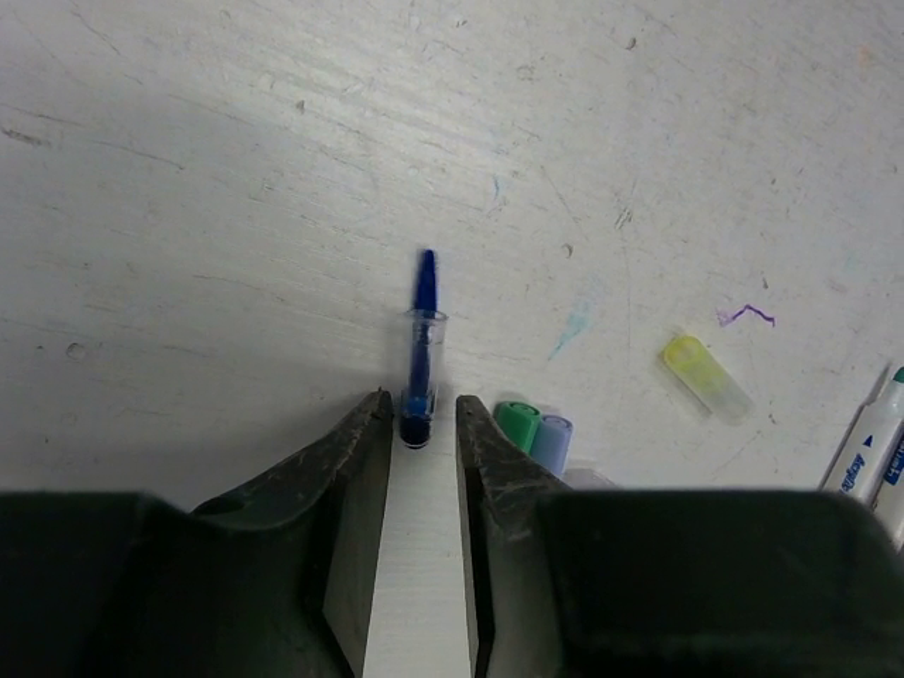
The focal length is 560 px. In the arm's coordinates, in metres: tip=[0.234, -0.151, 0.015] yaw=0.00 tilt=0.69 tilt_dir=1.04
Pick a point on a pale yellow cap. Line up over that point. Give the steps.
Pale yellow cap: pixel (704, 377)
Spot straight below the gripper: (421, 406)
Error right in the image ≈ 0.096 m
Error up in the image ≈ -0.003 m
Image right, in the arm's axes = (cos(yaw), sin(yaw)) = (cos(0.00), sin(0.00)) = (1.000, 0.000)
Image up, in the arm's axes = (-sin(yaw), cos(yaw)) = (0.000, 1.000)
Move = error right × image right + error up × image up = 0.096 × (1.000, 0.000) + (-0.003) × (0.000, 1.000) = (0.096, -0.003) m
New position = tip + move = (0.234, -0.151) + (0.096, -0.003) = (0.330, -0.154) m
Length of the move = √(0.096² + (-0.003)²) = 0.096 m
Lined up before moving (within 0.02 m)? 0.096 ≥ 0.02, so no
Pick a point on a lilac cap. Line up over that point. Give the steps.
Lilac cap: pixel (551, 441)
Spot straight below the gripper: (421, 406)
Error right in the image ≈ 0.040 m
Error up in the image ≈ -0.016 m
Image right, in the arm's axes = (cos(yaw), sin(yaw)) = (cos(0.00), sin(0.00)) = (1.000, 0.000)
Image up, in the arm's axes = (-sin(yaw), cos(yaw)) = (0.000, 1.000)
Move = error right × image right + error up × image up = 0.040 × (1.000, 0.000) + (-0.016) × (0.000, 1.000) = (0.040, -0.016) m
New position = tip + move = (0.234, -0.151) + (0.040, -0.016) = (0.274, -0.167) m
Length of the move = √(0.040² + (-0.016)²) = 0.043 m
Lined up before moving (within 0.02 m)? 0.043 ≥ 0.02, so no
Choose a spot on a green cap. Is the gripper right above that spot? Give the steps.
Green cap: pixel (516, 421)
Spot straight below the gripper: (421, 406)
Error right in the image ≈ 0.028 m
Error up in the image ≈ -0.009 m
Image right, in the arm's axes = (cos(yaw), sin(yaw)) = (cos(0.00), sin(0.00)) = (1.000, 0.000)
Image up, in the arm's axes = (-sin(yaw), cos(yaw)) = (0.000, 1.000)
Move = error right × image right + error up × image up = 0.028 × (1.000, 0.000) + (-0.009) × (0.000, 1.000) = (0.028, -0.009) m
New position = tip + move = (0.234, -0.151) + (0.028, -0.009) = (0.262, -0.160) m
Length of the move = √(0.028² + (-0.009)²) = 0.029 m
Lined up (within 0.02 m)? 0.029 ≥ 0.02, so no
